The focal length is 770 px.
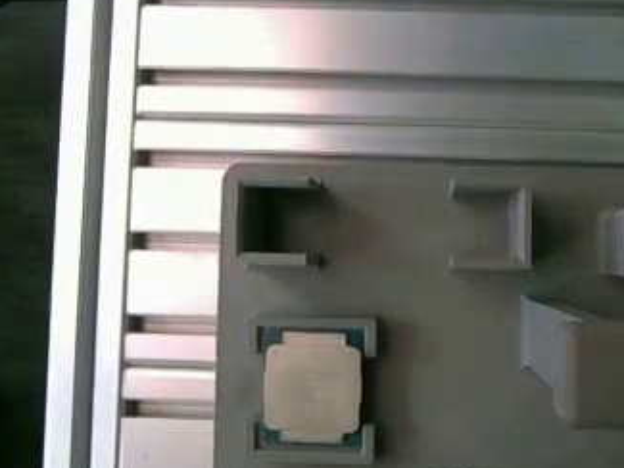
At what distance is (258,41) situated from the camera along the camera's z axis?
0.374 meters

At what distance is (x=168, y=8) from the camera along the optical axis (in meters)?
0.381

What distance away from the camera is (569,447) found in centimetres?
34.2

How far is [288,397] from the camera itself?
34.5 cm

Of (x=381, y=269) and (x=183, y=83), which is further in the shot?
(x=183, y=83)

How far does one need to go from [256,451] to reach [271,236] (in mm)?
97

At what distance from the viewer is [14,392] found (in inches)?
50.05

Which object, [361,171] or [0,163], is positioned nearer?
[361,171]

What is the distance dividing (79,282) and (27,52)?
1.023 m

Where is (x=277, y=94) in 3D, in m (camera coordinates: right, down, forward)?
(-0.016, -0.068, 0.372)

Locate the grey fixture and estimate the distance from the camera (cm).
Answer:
(432, 321), 35.2 cm

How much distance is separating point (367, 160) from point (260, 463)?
0.492 feet

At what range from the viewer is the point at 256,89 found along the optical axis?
374mm

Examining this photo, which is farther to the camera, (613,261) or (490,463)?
(490,463)

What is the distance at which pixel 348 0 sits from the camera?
370 millimetres

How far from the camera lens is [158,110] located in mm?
381

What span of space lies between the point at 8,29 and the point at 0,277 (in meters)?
0.403

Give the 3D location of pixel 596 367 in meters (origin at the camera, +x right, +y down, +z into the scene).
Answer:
(0.080, 0.038, 0.208)
